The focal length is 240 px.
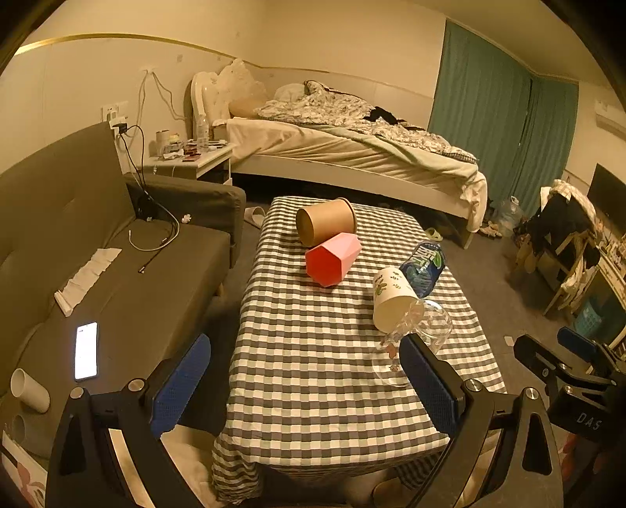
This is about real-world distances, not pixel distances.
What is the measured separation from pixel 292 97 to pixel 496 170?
2938 mm

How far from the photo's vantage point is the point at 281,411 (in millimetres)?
221

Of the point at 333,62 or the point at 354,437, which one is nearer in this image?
the point at 354,437

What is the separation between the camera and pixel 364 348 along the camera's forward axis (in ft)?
0.970

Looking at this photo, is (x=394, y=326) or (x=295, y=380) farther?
(x=394, y=326)

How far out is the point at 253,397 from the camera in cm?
22.8

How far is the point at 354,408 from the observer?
0.229 m

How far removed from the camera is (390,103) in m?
2.207

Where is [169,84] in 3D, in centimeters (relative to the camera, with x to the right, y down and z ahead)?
(-76.0, -103.7, 89.6)

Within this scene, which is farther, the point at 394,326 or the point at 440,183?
the point at 440,183

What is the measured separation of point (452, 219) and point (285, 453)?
7.089 ft

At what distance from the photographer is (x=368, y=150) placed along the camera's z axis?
1.313m

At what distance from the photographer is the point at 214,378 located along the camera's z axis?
699 millimetres

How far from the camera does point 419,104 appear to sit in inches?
84.30

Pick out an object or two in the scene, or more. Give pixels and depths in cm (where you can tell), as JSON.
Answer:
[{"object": "clear glass cup", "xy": [424, 334]}, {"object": "brown paper cup", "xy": [327, 224], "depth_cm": 41.0}, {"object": "checked table", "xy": [313, 371], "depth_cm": 26.3}, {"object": "white printed paper cup", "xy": [391, 298], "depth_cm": 28.7}, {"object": "pink faceted cup", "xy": [332, 260], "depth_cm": 34.5}, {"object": "grey sofa", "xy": [153, 287], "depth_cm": 58.2}]

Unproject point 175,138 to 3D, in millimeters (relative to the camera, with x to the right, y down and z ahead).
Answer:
(-712, -715, 1052)

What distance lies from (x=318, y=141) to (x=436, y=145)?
0.805 meters

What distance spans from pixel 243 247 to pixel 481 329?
1.153m
